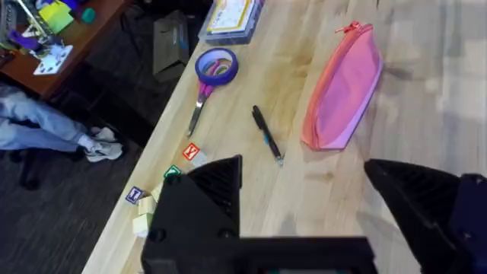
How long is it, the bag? 8.9 inches
